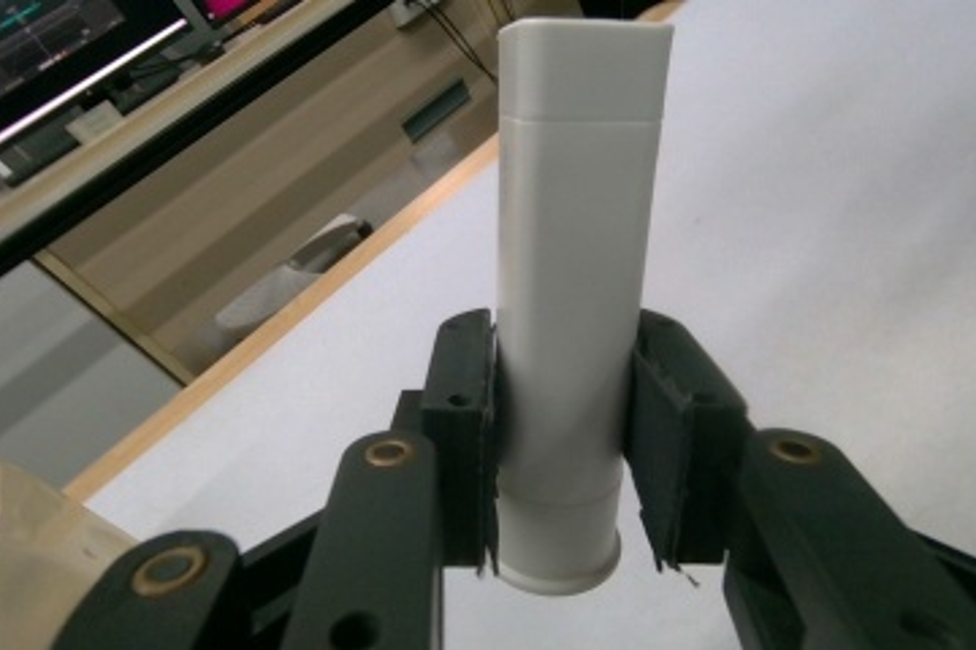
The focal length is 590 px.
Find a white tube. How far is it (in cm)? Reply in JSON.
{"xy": [584, 66], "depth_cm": 7.5}
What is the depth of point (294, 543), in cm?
6.8
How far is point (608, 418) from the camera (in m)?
0.092
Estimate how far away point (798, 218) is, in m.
0.257
